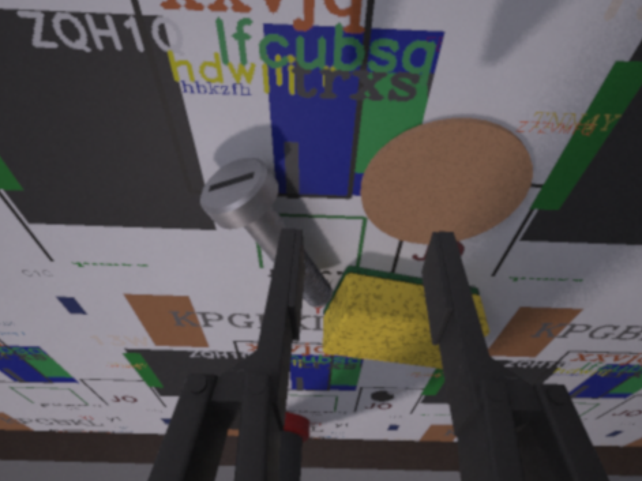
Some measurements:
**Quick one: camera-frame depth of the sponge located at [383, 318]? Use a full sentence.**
The depth of the sponge located at [383, 318] is 0.270 m.

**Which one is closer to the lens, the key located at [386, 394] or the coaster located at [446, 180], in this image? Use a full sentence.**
Of the key located at [386, 394] and the coaster located at [446, 180], nearest the camera position is the coaster.

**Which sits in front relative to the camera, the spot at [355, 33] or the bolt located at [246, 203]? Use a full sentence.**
Of the spot at [355, 33] and the bolt located at [246, 203], the one in front from the camera's view is the spot at [355, 33].

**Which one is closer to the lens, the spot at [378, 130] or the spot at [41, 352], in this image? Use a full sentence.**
Of the spot at [378, 130] and the spot at [41, 352], the camera is closer to the spot at [378, 130].

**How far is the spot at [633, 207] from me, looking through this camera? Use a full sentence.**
The camera is separated from the spot at [633, 207] by 0.238 m.

